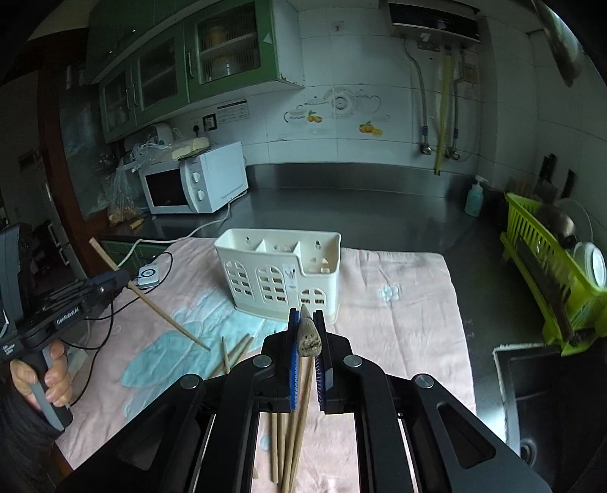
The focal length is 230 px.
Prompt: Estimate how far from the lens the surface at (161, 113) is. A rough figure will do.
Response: 71 centimetres.

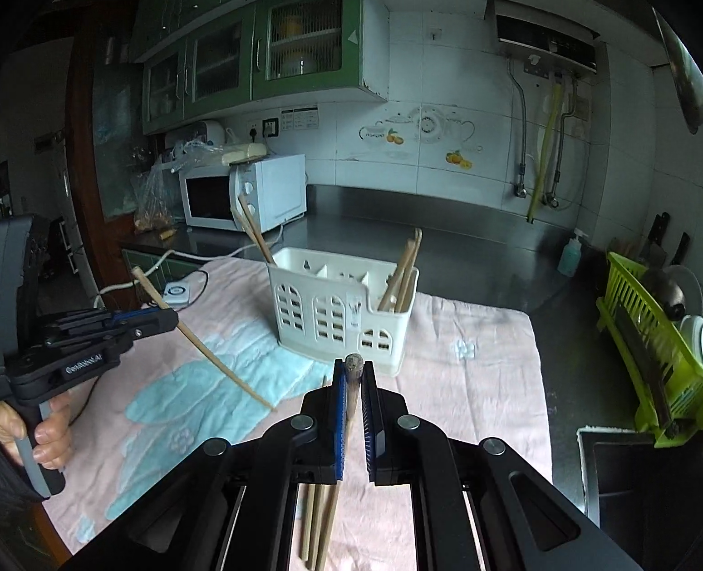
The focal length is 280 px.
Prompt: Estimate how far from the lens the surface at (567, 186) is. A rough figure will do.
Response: 75 centimetres.

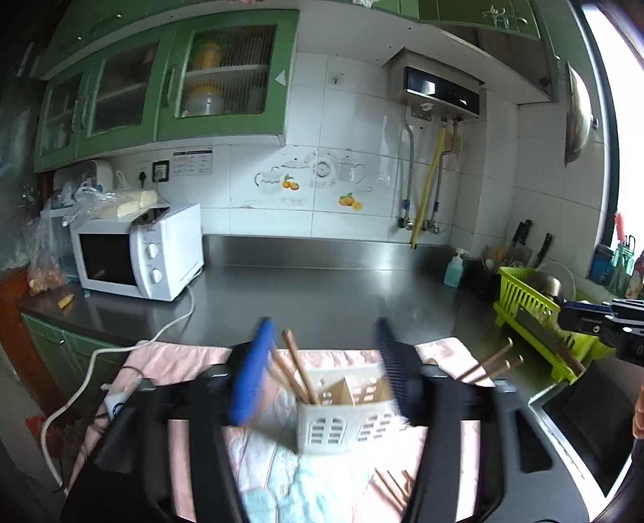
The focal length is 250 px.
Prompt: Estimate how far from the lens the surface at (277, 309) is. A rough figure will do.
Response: 69 centimetres.

